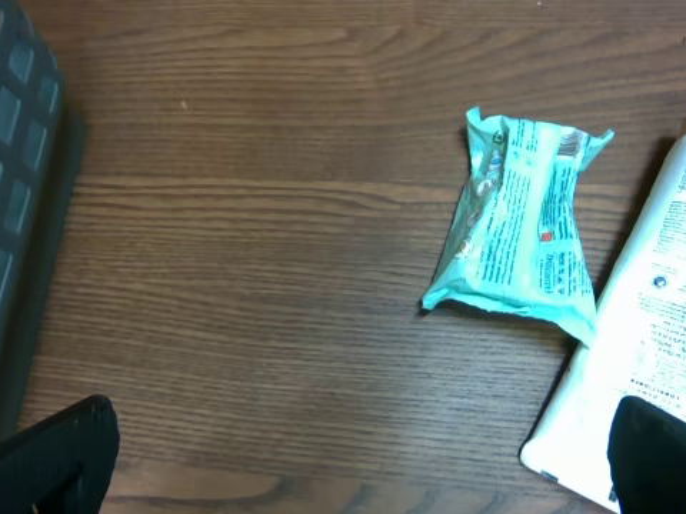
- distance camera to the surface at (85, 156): 301 millimetres
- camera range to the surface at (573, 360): 216 millimetres
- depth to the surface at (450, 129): 283 millimetres
